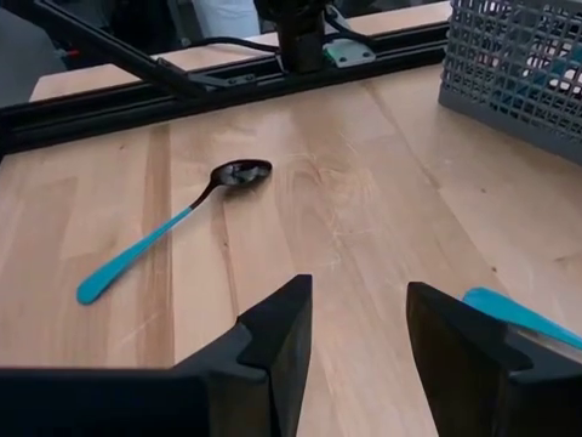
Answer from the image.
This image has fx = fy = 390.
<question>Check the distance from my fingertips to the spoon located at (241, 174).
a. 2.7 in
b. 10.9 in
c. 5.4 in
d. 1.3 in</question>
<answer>b</answer>
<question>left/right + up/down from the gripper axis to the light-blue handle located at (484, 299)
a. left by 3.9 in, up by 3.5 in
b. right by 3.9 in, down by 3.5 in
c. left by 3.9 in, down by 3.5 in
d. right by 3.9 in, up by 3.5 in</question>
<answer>b</answer>
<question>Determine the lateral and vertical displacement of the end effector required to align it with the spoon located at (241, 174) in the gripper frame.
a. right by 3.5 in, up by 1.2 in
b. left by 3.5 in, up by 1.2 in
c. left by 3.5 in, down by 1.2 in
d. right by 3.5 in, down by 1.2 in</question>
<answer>c</answer>
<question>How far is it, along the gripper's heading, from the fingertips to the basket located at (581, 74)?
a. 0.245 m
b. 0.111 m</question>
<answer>a</answer>
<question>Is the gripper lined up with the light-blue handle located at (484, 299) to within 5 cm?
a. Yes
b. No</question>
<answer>b</answer>
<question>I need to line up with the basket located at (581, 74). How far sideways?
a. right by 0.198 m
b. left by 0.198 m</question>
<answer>a</answer>
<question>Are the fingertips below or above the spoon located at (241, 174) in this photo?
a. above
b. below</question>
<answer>b</answer>
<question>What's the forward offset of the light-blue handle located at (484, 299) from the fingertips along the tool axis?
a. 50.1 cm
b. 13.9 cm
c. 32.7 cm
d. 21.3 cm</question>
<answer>b</answer>
